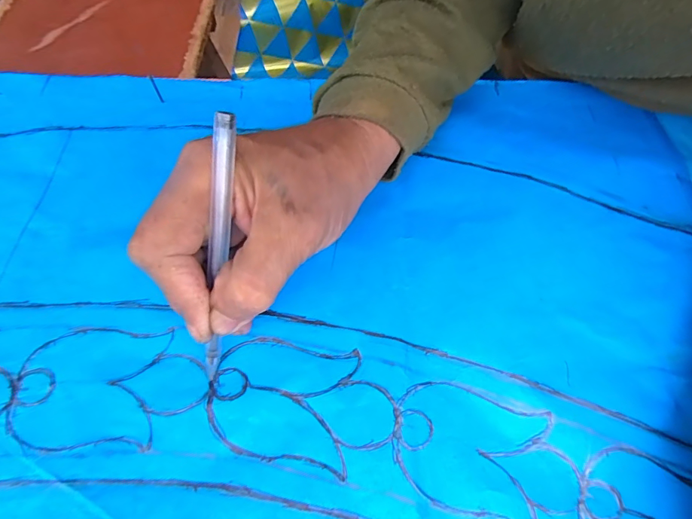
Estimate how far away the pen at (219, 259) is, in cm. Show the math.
Opposite edges: (225, 112), (212, 380)
Real size across the view ≈ 12.5 cm
Apparent size = √((225 − 212)² + (380 − 112)²) = 268 px
Focal length ≈ 430 px
Distance = focal length × real size ÷ apparent size = 430 × 12.5 ÷ 268 = 20.1 cm
